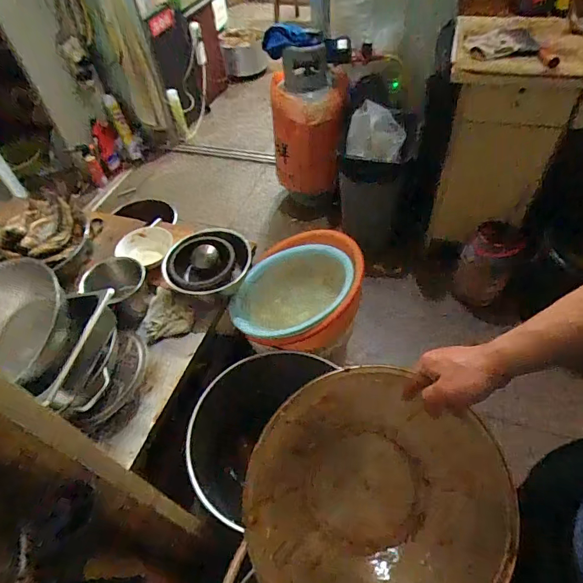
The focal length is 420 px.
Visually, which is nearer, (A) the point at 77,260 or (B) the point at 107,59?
(A) the point at 77,260

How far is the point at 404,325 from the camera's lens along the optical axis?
1653mm

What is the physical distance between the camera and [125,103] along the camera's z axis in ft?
7.524

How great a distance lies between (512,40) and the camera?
48.19 inches

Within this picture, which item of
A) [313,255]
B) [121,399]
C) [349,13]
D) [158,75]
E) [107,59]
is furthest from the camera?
[158,75]

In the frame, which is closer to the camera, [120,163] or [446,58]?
[446,58]

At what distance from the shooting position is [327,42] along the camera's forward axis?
157.9 cm

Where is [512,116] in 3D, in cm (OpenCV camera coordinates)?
(65.1, -51.5, 123.9)

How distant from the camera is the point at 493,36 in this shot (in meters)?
1.214

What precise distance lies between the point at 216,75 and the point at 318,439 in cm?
260.6

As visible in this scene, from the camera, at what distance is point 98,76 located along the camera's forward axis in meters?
2.104

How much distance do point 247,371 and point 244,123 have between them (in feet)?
6.828

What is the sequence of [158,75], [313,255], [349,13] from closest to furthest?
1. [313,255]
2. [349,13]
3. [158,75]

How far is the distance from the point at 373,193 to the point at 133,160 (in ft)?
5.190

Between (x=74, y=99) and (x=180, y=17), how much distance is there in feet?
2.328

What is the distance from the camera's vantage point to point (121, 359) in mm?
965

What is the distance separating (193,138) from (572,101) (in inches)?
85.40

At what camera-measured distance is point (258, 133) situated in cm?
267.2

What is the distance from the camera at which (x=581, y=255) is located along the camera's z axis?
1.417 metres

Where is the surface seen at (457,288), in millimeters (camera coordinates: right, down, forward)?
(687, -12, 1736)

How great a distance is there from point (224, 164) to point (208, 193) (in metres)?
0.239

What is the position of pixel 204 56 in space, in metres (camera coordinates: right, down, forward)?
(-0.518, -1.398, 2.495)

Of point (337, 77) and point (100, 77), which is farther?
point (100, 77)
